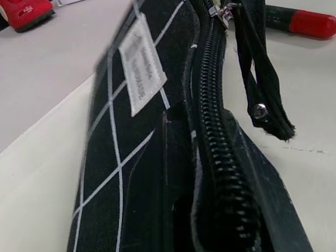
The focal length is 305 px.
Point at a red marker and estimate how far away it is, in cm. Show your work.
Pixel: (303, 24)
Endpoints: (299, 35), (303, 10)
Size in the image = √((303 − 299)² + (35 − 10)²) = 25 px
Physical size ≈ 1.9 cm
Depth = focal length × physical size / size in the image = 305 × 1.9 / 25 = 23.2 cm
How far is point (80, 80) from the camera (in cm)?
30.9
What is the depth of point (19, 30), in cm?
53.3
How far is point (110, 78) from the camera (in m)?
0.19
